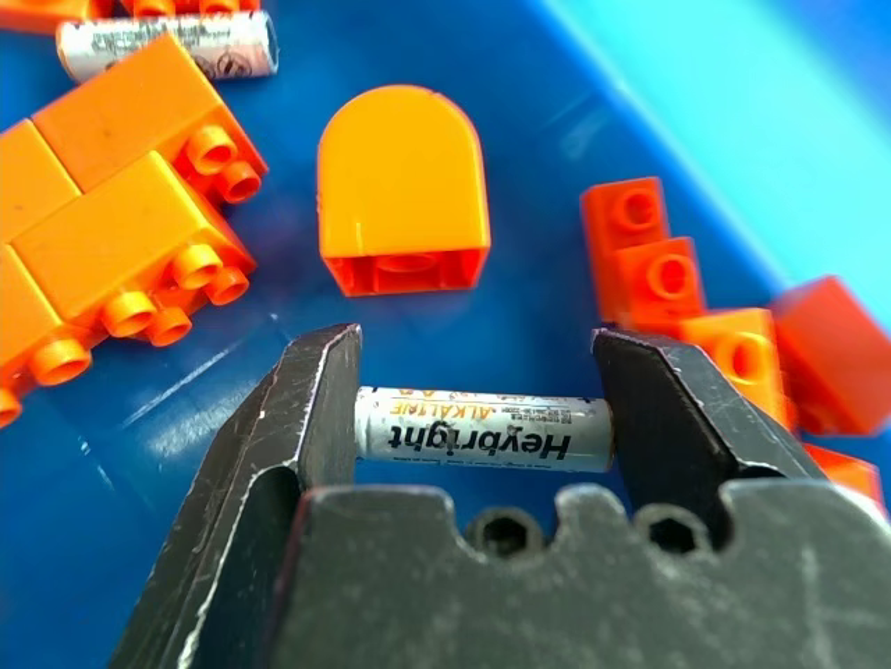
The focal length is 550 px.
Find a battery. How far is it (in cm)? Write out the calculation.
Position in the image: (409, 425)
Opposite edges: (482, 464), (485, 394)
Span in pixels = √((485 - 482)² + (464 - 394)²) = 70 px
Physical span ≈ 1.3 cm
Depth = focal length · physical span / span in pixels = 550 · 1.3 / 70 = 10.2 cm
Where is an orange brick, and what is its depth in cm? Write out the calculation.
Position in the image: (833, 347)
Opposite edges: (820, 280), (853, 434)
Span in pixels = √((853 - 820)² + (434 - 280)²) = 157 px
Physical span ≈ 3.1 cm
Depth = focal length · physical span / span in pixels = 550 · 3.1 / 157 = 10.9 cm
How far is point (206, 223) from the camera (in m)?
0.105
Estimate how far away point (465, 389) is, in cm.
12.2
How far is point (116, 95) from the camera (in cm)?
10.8
